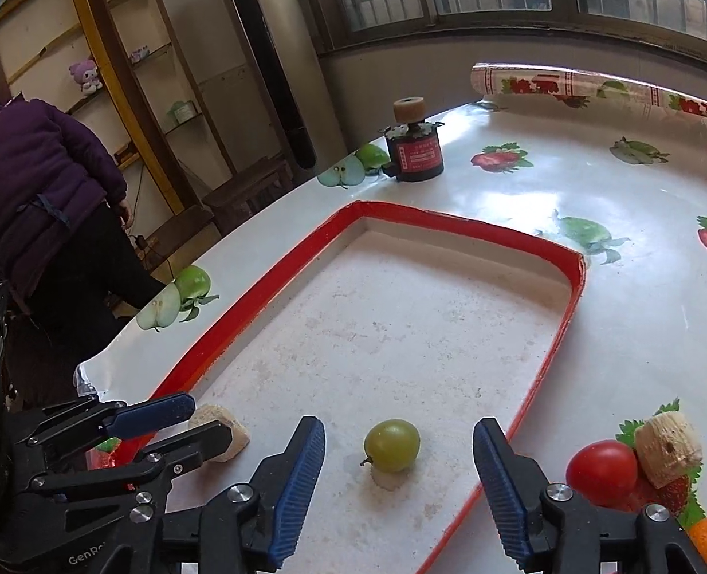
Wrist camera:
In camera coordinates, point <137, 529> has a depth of 5.7 cm.
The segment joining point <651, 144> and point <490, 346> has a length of 42.8 cm.
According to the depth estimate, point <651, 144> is 32.9 cm from the camera.
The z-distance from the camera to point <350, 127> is 205.2 cm.
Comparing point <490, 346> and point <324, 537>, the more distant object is point <490, 346>.
